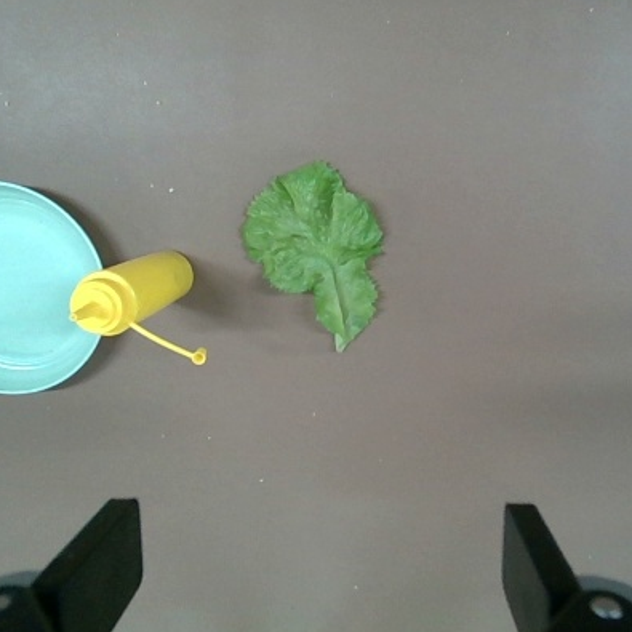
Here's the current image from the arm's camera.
- Suppose the picture is shown in a mirror. Does the yellow squeeze bottle located at 114,298 then appear on the right?
- Yes
- Compared with the green lettuce leaf, which side edge of the frame is the yellow squeeze bottle located at 114,298 farther from, left or right?
- Right
